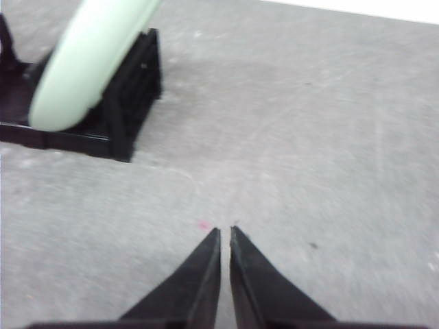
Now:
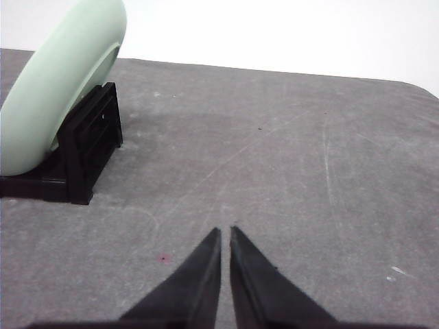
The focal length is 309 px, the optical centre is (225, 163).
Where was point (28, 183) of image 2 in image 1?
[72, 137]
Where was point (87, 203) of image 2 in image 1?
[129, 161]
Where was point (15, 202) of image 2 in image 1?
[60, 155]
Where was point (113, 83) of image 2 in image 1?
[155, 31]
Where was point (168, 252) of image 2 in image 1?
[208, 219]
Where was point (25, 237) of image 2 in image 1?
[72, 192]
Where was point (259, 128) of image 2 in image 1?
[308, 83]
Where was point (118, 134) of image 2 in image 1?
[158, 86]
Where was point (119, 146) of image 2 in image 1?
[158, 97]
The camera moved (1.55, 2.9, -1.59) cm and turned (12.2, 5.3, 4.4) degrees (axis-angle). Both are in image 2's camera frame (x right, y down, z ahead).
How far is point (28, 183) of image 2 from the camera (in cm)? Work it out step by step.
In image 1: (72, 137)
Lens distortion: small
With the camera's turn undone = (72, 137) rotated by (-12.2, -5.3, -4.4) degrees = (34, 217)
Parallax in y = 217 - 183 = 34 px
Pixels from centre = 217 - 163 = 54 px
Depth = (focal length * move down - pixels from centre * move ahead) / parallax = (309 * 2.9 - 54 * (-1.59)) / 34 = (896.1 - (-85.86)) / 34 = 981.96 / 34 = 28.9 cm
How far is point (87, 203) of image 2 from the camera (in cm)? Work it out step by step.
In image 1: (129, 161)
Lens distortion: small
With the camera's turn undone = (129, 161) rotated by (-12.2, -5.3, -4.4) degrees = (96, 238)
Parallax in y = 238 - 203 = 35 px
Pixels from centre = 238 - 163 = 75 px
Depth = (focal length * move down - pixels from centre * move ahead) / parallax = (309 * 2.9 - 75 * (-1.59)) / 35 = (896.1 - (-119.25)) / 35 = 1015.35 / 35 = 29.0 cm
